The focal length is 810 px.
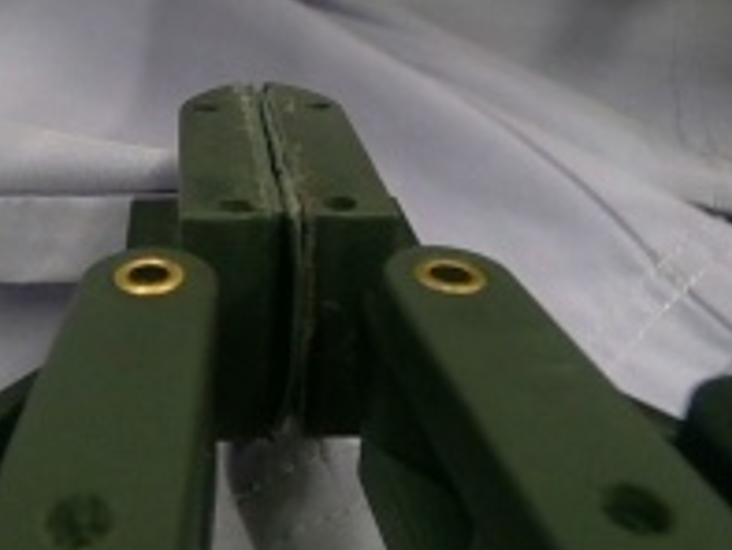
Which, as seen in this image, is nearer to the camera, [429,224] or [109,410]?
[109,410]

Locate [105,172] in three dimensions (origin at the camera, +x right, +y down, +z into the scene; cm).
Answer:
(-4.3, -1.7, 12.9)

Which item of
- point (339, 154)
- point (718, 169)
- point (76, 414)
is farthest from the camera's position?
point (718, 169)

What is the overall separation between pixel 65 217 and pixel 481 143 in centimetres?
8.2

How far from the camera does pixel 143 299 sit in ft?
0.241

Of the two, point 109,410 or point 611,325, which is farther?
point 611,325

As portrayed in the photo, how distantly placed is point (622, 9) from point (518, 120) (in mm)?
72

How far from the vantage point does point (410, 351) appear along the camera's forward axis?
2.97 inches

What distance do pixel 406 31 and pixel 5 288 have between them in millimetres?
106

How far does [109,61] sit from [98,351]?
11.7 cm

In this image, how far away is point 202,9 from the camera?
0.173m

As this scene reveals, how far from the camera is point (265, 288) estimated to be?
89mm

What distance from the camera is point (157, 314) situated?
0.071 meters

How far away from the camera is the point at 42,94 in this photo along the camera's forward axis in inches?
6.22

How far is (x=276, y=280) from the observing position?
0.090m

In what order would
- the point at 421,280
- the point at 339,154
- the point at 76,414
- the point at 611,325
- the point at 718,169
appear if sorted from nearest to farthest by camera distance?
1. the point at 76,414
2. the point at 421,280
3. the point at 339,154
4. the point at 611,325
5. the point at 718,169

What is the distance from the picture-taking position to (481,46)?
0.201 meters

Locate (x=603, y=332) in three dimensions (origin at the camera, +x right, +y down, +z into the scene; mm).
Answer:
(40, 10, 151)

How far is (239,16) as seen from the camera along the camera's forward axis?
17.3 centimetres

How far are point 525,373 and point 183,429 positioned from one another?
28 mm

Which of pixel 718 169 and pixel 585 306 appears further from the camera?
pixel 718 169

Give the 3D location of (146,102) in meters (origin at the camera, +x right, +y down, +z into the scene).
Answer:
(-0.045, -0.036, 0.161)

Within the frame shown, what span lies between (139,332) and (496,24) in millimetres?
163
